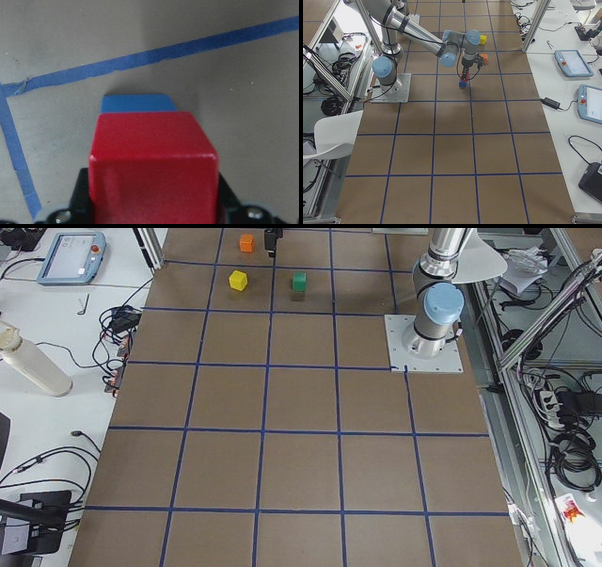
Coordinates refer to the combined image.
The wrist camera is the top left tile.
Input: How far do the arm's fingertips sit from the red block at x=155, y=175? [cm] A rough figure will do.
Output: approx 5 cm
